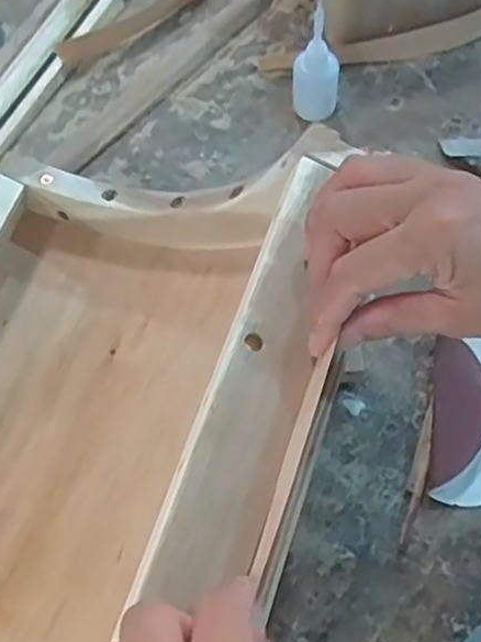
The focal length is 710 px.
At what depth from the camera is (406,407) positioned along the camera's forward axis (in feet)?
1.56

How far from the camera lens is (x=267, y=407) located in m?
0.31

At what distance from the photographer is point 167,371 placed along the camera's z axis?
447 mm

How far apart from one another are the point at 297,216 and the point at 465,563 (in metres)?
0.25

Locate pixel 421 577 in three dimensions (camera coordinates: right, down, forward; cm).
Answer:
(11.2, 15.9, 43.6)

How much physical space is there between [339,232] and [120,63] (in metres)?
0.38

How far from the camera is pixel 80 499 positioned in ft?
1.40

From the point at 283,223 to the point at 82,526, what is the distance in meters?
0.21

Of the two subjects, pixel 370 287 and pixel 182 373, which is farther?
pixel 182 373

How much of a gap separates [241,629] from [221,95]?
1.472ft

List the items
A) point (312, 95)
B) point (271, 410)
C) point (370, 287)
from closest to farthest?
point (370, 287) → point (271, 410) → point (312, 95)

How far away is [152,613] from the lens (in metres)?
0.24

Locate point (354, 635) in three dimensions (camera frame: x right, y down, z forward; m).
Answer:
(0.069, 0.190, 0.426)

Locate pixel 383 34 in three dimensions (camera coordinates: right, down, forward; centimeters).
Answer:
(11.8, -23.6, 58.0)

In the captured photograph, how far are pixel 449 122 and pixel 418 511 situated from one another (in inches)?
11.94

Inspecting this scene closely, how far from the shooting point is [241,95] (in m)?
0.58

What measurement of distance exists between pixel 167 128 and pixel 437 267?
35.1 cm

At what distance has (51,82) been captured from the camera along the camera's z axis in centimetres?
58.3

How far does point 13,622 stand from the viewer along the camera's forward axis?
0.41 meters

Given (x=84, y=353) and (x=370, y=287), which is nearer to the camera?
(x=370, y=287)

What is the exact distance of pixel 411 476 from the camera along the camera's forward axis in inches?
18.00

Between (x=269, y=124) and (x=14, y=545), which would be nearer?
(x=14, y=545)

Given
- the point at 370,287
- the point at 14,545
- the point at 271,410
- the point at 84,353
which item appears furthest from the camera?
the point at 84,353
